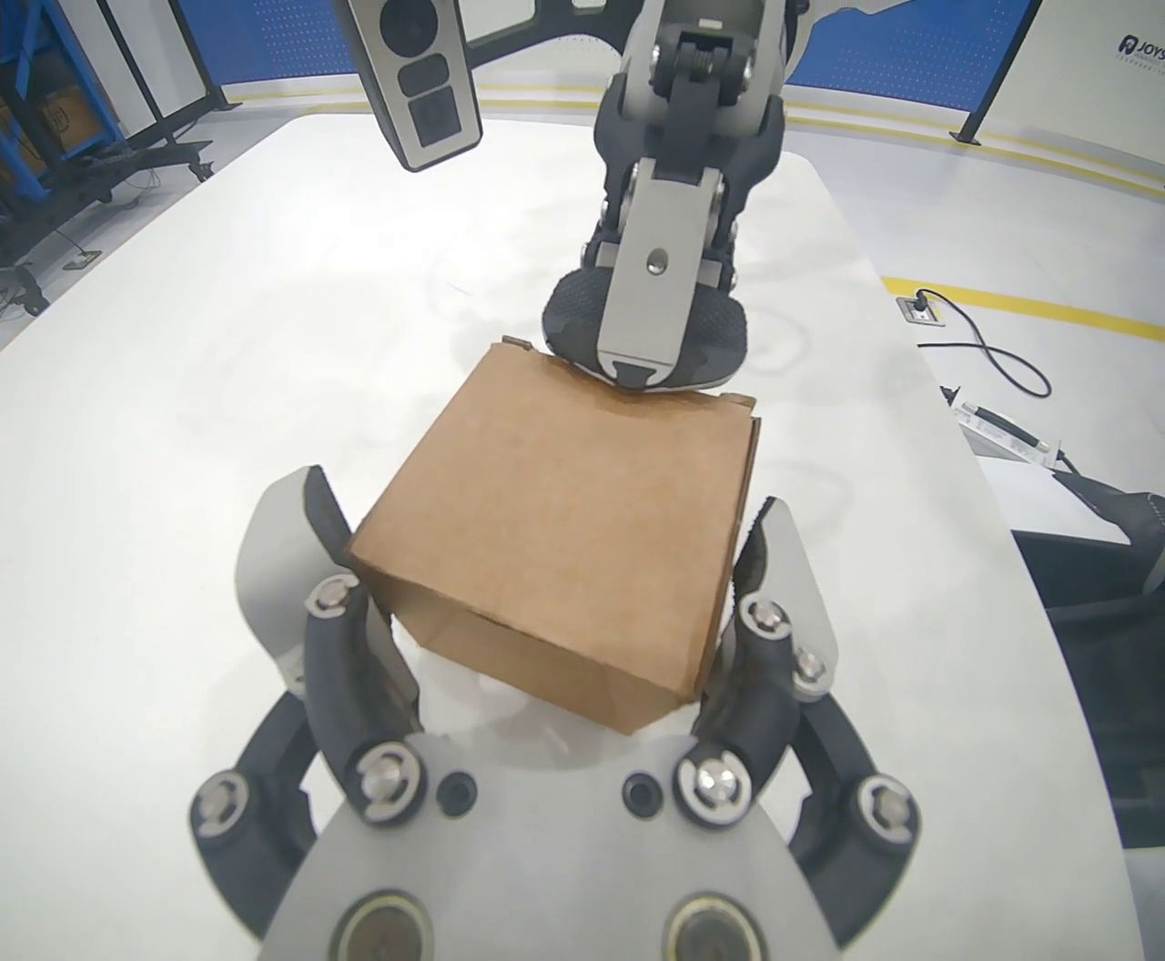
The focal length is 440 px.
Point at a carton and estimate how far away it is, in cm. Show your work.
Location: (582, 475)
Edge pixels: (384, 491), (728, 575)
Size in pixels = √((728 − 384)² + (575 − 491)²) = 354 px
True size ≈ 8.7 cm
Depth = focal length × true size ÷ size in pixels = 440 × 8.7 ÷ 354 = 10.8 cm
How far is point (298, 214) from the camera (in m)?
0.34
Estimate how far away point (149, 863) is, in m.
0.12
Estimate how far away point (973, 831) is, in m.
0.13
